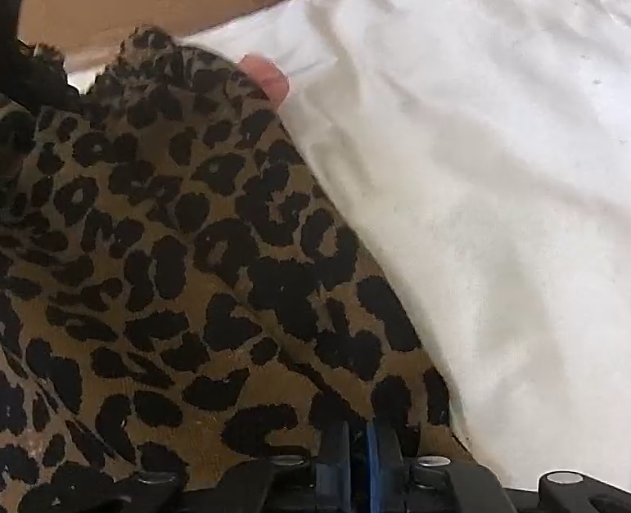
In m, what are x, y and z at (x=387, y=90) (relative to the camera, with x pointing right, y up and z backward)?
(0.029, 0.069, -0.245)

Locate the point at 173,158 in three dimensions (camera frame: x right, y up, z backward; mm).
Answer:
(-60, 41, -249)

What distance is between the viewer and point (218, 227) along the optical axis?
0.216m

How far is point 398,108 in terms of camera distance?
0.236 meters

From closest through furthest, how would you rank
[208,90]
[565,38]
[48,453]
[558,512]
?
[558,512]
[48,453]
[565,38]
[208,90]

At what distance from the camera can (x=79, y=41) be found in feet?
1.537

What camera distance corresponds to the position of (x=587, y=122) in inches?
7.62

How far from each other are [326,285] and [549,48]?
13.2cm

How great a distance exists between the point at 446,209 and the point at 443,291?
32 mm

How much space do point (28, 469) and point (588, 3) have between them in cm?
28.2

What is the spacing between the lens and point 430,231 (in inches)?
7.67

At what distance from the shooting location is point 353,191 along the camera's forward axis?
0.220 metres

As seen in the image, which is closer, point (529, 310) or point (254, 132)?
point (529, 310)

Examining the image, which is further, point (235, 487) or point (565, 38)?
point (565, 38)

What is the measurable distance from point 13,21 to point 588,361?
0.841ft

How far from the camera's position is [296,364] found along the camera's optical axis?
6.89 inches

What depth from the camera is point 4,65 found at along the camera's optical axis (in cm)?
24.7

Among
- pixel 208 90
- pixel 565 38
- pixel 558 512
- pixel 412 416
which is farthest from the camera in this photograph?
pixel 208 90

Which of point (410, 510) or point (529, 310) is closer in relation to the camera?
point (410, 510)

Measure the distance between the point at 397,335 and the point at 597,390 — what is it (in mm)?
57

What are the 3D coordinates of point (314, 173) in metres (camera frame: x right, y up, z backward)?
(-0.001, 0.031, -0.231)

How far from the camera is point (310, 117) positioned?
255 mm

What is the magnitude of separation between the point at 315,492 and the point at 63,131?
0.230 m
